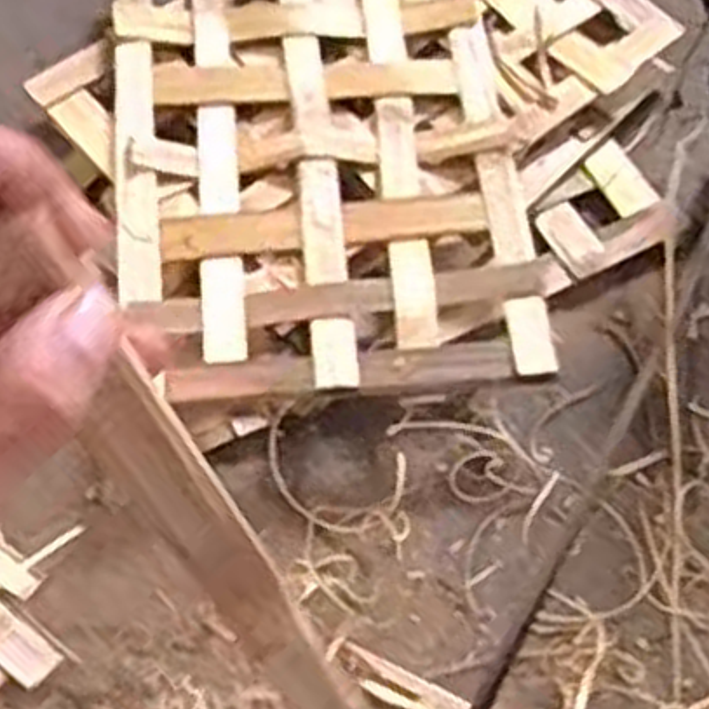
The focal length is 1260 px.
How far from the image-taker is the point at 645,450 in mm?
690

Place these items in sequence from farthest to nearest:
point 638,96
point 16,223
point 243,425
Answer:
point 638,96 > point 243,425 > point 16,223

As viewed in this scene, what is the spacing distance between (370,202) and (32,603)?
28.8 cm

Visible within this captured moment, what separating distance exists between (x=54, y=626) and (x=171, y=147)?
28.2cm

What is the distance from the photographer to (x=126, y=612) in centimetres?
64.8

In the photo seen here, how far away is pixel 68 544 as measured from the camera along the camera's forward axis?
2.171 feet

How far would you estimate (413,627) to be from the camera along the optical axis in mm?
640

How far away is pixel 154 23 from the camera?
0.802 metres

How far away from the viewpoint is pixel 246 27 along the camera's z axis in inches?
31.80

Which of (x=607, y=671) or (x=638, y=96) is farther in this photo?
(x=638, y=96)

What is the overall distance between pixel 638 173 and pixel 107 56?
33.4cm

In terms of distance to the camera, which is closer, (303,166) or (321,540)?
(321,540)

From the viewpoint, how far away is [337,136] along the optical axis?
0.756 m

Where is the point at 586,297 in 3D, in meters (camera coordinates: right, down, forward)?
(0.137, -0.034, 0.743)

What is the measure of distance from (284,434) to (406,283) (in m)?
0.107

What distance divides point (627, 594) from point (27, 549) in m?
0.311

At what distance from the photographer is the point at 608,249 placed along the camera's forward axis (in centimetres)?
75.0

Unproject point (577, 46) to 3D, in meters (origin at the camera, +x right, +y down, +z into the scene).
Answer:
(0.143, -0.197, 0.810)

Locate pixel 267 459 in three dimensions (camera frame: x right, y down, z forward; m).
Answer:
(-0.047, 0.056, 0.681)

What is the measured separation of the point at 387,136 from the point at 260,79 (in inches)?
3.51

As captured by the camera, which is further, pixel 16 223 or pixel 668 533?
pixel 668 533

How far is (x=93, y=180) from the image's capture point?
2.546 ft

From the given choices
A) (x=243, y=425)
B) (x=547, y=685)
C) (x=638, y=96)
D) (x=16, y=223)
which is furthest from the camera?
(x=638, y=96)
